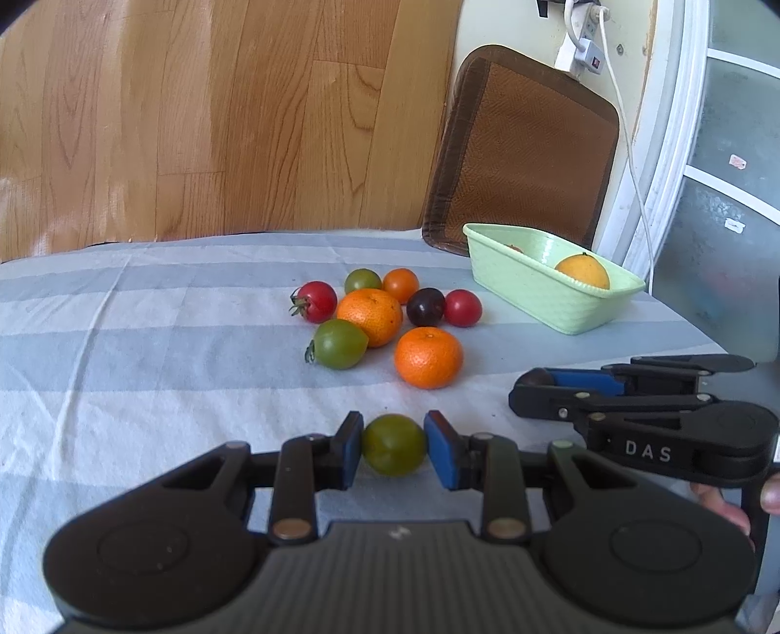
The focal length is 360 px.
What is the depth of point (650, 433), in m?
0.113
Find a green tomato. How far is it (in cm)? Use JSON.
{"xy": [394, 441], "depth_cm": 14.1}
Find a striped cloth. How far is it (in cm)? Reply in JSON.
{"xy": [139, 357], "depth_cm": 17.7}
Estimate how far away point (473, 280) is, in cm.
37.8
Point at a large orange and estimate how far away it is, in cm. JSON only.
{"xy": [429, 357], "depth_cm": 19.5}
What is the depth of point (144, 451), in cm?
12.9
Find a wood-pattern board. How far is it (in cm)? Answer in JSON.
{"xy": [150, 120], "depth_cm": 28.9}
